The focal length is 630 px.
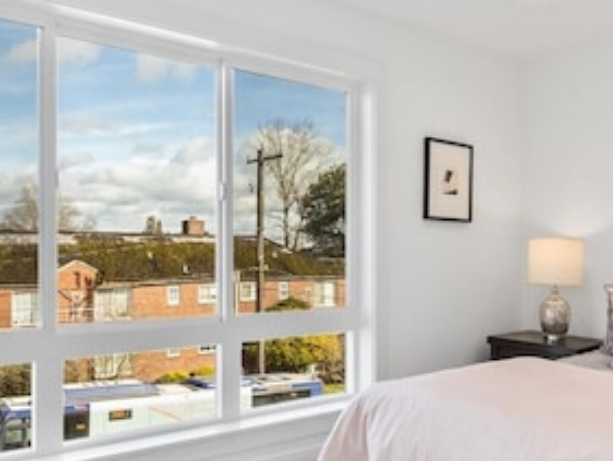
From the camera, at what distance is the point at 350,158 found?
12.1ft

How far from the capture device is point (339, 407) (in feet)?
11.6

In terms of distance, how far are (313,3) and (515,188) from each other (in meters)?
1.99

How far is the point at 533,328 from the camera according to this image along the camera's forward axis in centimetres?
432

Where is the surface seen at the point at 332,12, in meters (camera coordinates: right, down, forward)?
(0.15, -1.20, 3.52)

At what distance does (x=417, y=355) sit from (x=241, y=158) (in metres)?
1.61

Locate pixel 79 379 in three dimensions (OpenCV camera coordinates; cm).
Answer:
(-101, 67, 283)

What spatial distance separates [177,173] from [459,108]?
6.47 feet

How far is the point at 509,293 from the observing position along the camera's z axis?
436 centimetres

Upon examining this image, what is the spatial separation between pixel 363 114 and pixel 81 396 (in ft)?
7.06

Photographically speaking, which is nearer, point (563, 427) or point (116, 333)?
point (563, 427)

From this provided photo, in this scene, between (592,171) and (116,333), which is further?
(592,171)

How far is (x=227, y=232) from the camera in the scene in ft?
10.6

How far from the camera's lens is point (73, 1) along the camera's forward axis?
2.68 metres

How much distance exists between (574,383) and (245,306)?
5.47ft

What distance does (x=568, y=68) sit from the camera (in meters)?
4.19

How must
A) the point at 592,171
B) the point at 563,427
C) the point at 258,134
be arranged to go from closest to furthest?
1. the point at 563,427
2. the point at 258,134
3. the point at 592,171

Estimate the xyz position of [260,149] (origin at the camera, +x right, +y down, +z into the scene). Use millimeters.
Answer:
(-239, -426, 3393)

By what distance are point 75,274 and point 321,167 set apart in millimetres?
1483

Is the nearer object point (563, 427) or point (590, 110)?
point (563, 427)

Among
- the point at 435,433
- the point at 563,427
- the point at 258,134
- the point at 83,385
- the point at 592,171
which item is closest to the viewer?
the point at 563,427

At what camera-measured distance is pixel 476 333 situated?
412 cm

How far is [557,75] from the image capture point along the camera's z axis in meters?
4.26
